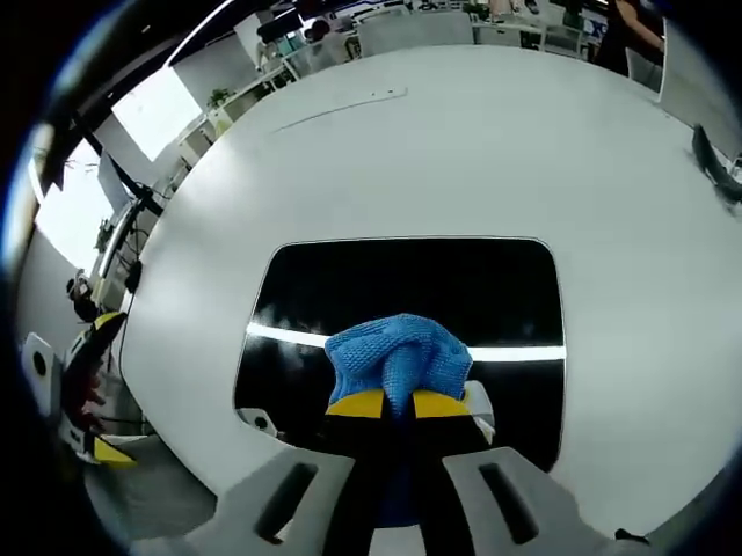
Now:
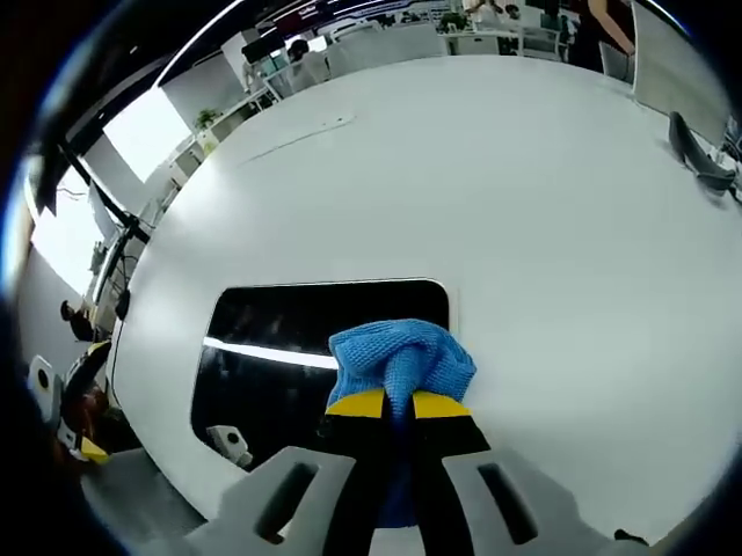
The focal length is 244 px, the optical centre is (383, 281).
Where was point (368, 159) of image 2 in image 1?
[433, 130]
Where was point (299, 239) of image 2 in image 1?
[374, 196]
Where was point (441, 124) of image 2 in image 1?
[496, 108]
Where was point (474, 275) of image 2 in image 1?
[557, 240]
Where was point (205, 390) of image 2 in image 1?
[256, 362]
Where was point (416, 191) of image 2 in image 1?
[492, 163]
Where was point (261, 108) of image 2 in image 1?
[276, 87]
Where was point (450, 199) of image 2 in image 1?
[524, 174]
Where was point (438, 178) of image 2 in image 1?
[509, 155]
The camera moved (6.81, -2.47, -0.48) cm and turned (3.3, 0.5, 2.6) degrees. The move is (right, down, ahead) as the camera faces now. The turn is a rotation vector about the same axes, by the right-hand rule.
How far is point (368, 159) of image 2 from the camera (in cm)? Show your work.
In image 1: (433, 130)
Lens distortion: too large to triangulate
Depth by eye ≈ 26.4 cm
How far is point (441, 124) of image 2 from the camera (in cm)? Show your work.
In image 1: (496, 108)
Lens distortion: too large to triangulate
Depth by eye ≈ 27.1 cm
